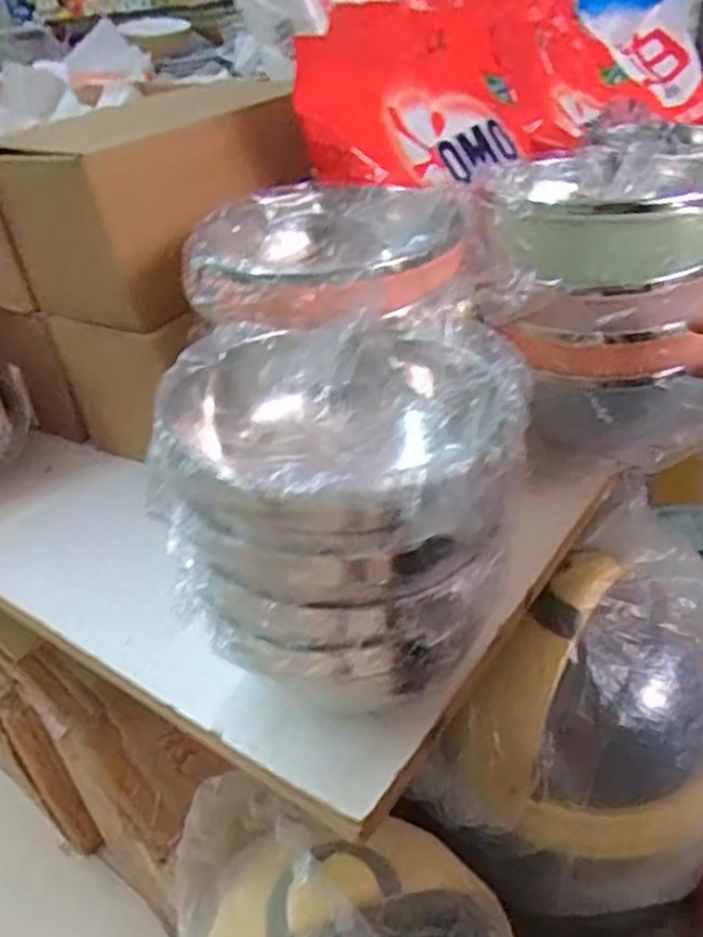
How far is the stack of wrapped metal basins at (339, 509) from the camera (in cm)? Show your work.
Endpoints: (349, 319), (349, 711)
True size ≈ 18.2 cm
Apparent size = 711 - 319 = 392 px
Focal length ≈ 720 px
Depth = focal length × true size / apparent size = 720 × 18.2 / 392 = 33.4 cm
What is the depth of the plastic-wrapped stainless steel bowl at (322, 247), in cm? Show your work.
Endpoints: (182, 252), (464, 250)
True size ≈ 17.4 cm
Apparent size = √((464 - 182)² + (252 - 250)²) = 282 px
Depth = focal length × true size / apparent size = 720 × 17.4 / 282 = 44.4 cm
